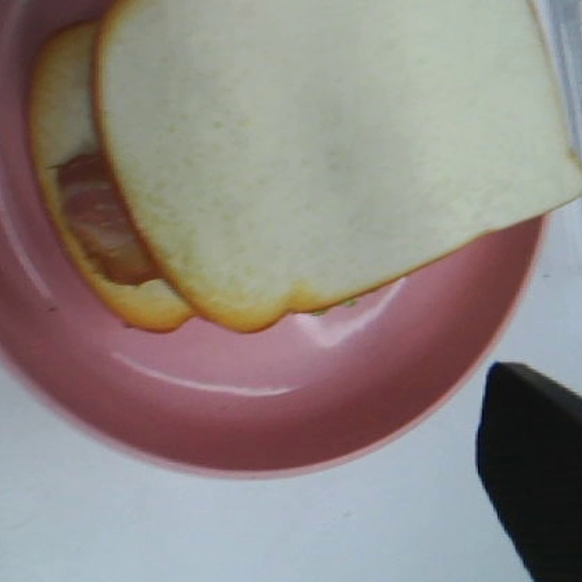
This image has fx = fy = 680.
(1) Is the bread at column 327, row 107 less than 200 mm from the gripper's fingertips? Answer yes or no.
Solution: yes
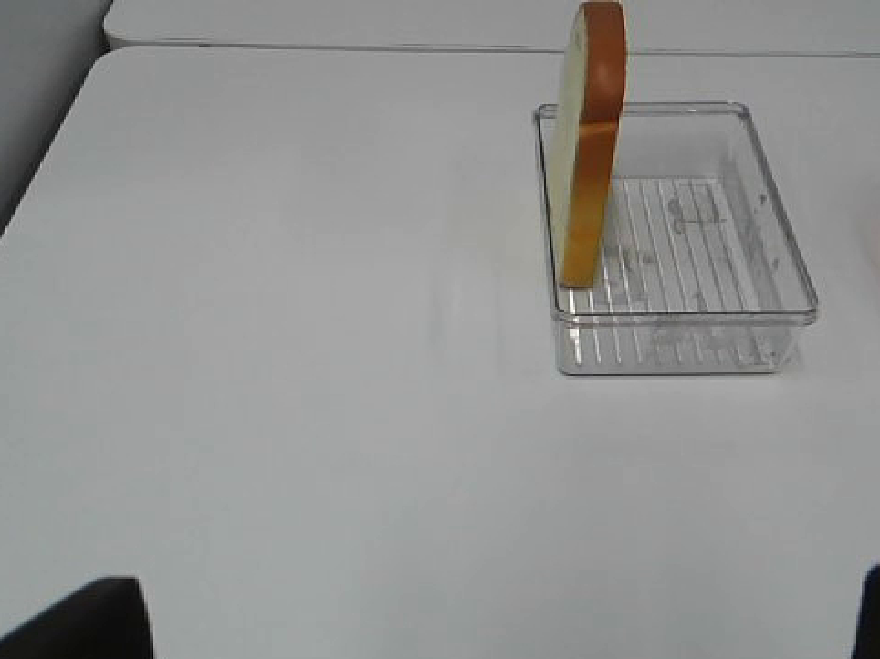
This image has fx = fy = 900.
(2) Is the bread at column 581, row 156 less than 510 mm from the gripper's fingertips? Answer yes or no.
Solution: yes
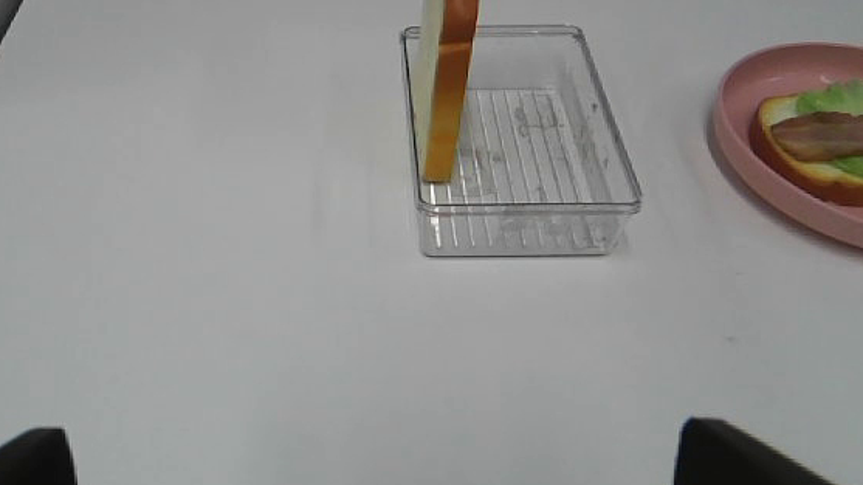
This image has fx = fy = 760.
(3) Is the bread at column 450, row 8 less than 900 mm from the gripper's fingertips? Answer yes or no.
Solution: yes
